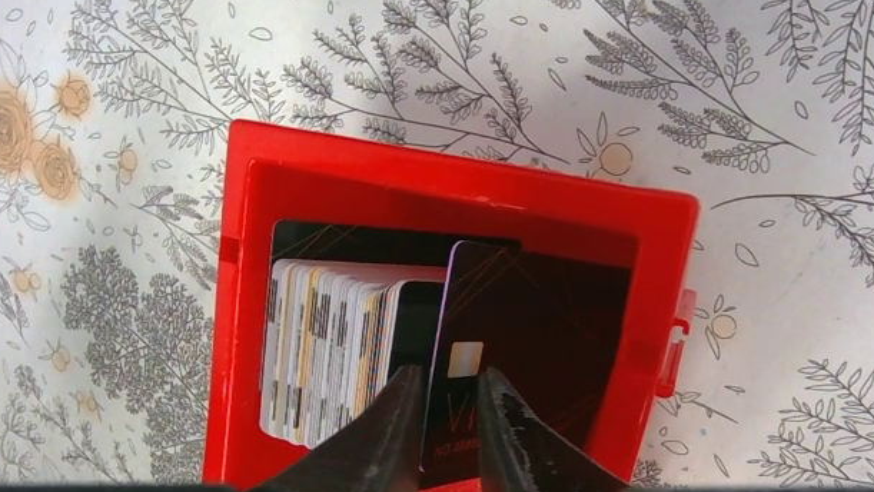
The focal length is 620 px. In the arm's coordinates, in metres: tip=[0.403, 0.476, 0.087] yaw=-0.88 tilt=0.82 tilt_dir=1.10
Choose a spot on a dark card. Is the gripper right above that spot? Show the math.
Dark card: pixel (534, 306)
Spot straight below the gripper: (450, 376)
Gap right in the image ≈ 0.016 m
Gap up in the image ≈ 0.016 m
Image right, in the arm's axes = (cos(yaw), sin(yaw)) = (cos(-0.88), sin(-0.88)) = (0.637, -0.771)
Image up, in the arm's axes = (-sin(yaw), cos(yaw)) = (0.771, 0.637)
Move = gap right · image right + gap up · image up = 0.016 · (0.637, -0.771) + 0.016 · (0.771, 0.637) = (0.023, -0.002) m
New position = tip + move = (0.403, 0.476) + (0.023, -0.002) = (0.426, 0.474) m
Distance to move = √(0.023² + (-0.002)²) = 0.023 m
Lined up (within 0.02 m)? 0.023 ≥ 0.02, so no
